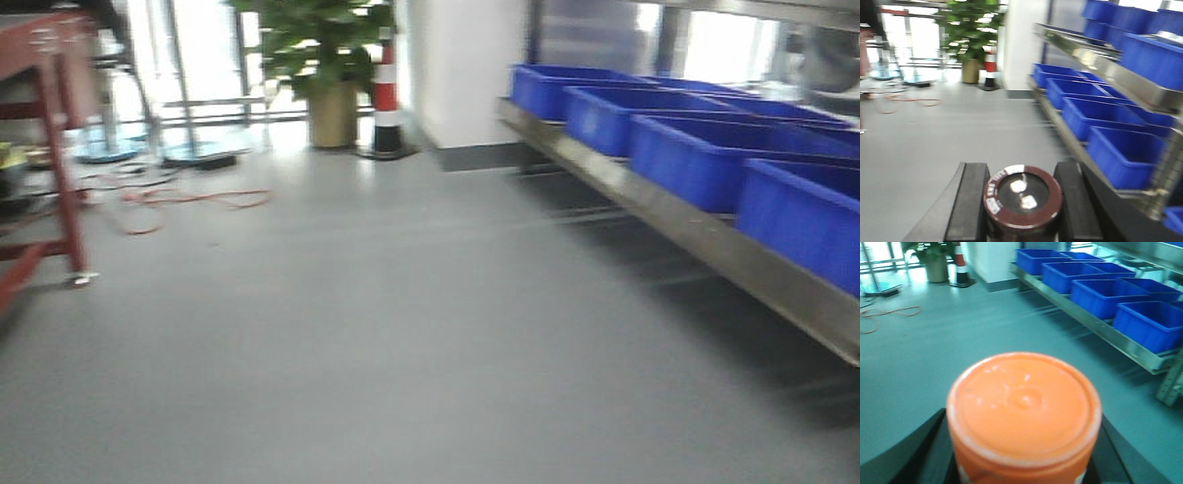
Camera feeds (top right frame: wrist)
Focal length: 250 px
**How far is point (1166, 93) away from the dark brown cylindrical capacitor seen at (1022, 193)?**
It's about 0.98 m.

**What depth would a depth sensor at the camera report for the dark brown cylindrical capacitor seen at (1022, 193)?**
Around 0.10 m.

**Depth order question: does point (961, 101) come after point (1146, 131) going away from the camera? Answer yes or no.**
Yes.

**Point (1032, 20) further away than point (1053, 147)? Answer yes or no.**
Yes.

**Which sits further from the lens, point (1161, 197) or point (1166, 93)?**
I think point (1161, 197).

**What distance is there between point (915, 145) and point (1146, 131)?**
Straight line: 1.68 m.

